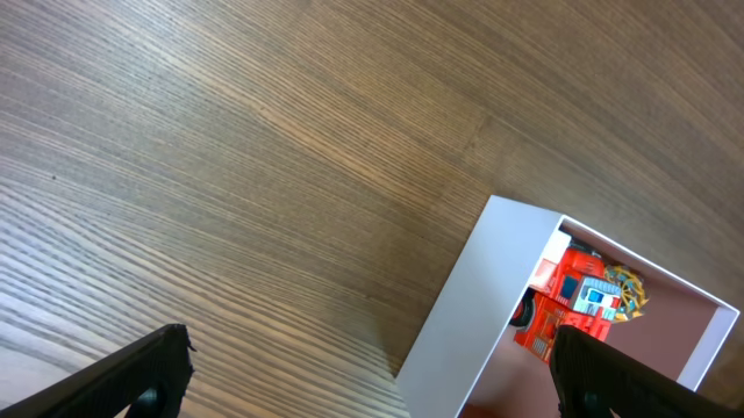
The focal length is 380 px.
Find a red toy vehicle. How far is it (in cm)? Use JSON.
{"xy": [577, 301], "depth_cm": 28.6}
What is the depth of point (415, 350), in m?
0.330
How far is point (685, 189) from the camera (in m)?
0.372
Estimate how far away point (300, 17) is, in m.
0.271
